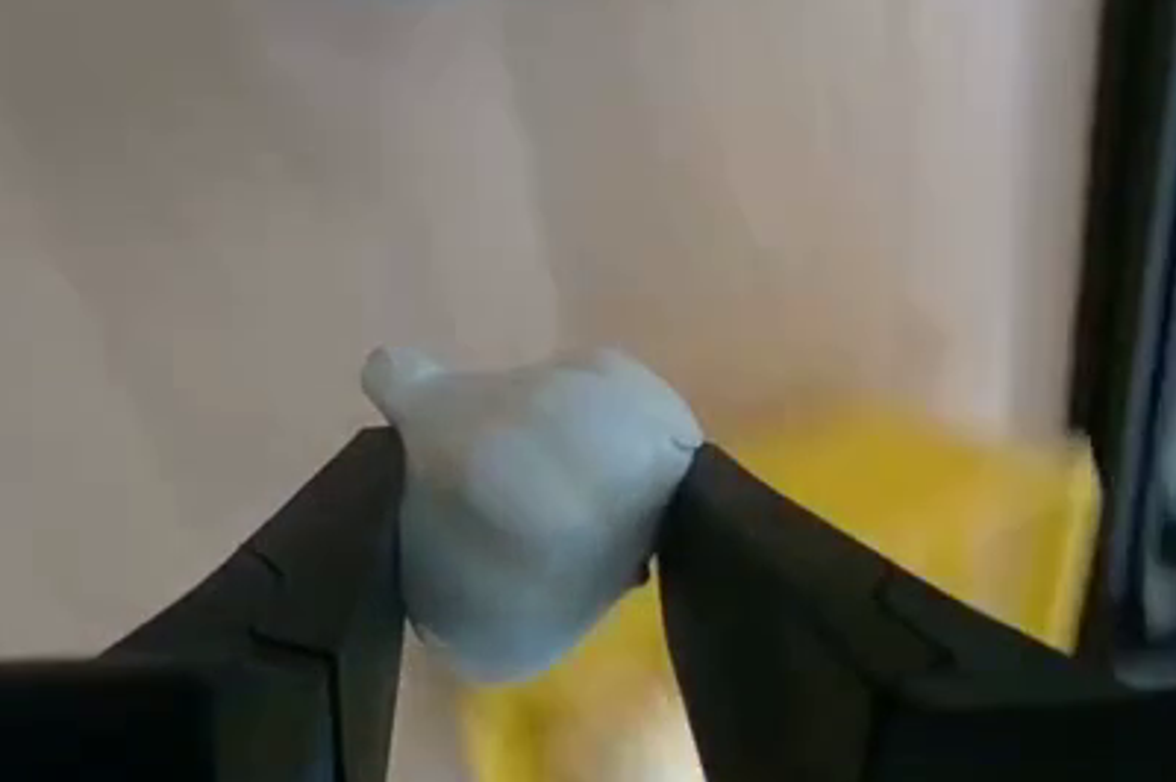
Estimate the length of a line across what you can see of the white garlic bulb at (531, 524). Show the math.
True span ~ 3.1 cm
Edges: (529, 675), (534, 366)
Span in pixels = sqrt((534 - 529)**2 + (675 - 366)**2) = 309 px
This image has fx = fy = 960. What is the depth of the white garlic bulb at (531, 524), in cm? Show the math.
Distance = focal length * true span / span in pixels = 960 * 3.1 / 309 = 9.6 cm
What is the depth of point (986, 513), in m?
0.208
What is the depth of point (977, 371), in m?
0.275
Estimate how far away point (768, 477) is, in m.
0.236
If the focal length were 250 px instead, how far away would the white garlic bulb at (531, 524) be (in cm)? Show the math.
Distance = focal length * true span / span in pixels = 250 * 3.1 / 309 = 2.5 cm
